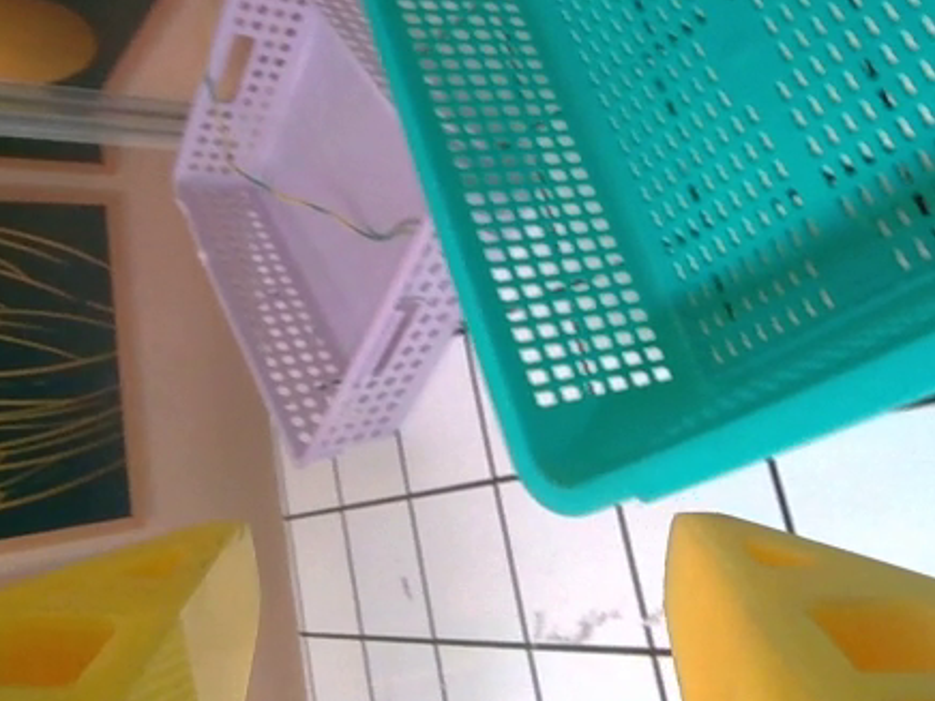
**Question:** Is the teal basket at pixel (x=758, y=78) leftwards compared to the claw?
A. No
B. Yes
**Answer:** A. No

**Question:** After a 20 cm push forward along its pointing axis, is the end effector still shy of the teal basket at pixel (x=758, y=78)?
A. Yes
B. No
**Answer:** A. Yes

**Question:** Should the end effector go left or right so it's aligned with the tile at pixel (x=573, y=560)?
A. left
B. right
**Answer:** B. right

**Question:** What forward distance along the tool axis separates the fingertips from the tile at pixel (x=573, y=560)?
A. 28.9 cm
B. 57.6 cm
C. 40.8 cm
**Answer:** A. 28.9 cm

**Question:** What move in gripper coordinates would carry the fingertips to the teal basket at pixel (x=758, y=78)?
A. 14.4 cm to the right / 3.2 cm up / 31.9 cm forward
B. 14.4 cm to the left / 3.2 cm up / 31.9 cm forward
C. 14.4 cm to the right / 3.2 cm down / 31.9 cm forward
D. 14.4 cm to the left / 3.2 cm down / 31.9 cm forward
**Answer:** C. 14.4 cm to the right / 3.2 cm down / 31.9 cm forward

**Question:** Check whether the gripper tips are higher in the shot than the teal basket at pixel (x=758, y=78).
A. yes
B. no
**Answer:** B. no

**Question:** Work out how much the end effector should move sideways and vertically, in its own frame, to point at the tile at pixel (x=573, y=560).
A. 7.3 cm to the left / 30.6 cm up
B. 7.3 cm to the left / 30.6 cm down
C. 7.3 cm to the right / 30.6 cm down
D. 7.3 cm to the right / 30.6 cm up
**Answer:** C. 7.3 cm to the right / 30.6 cm down

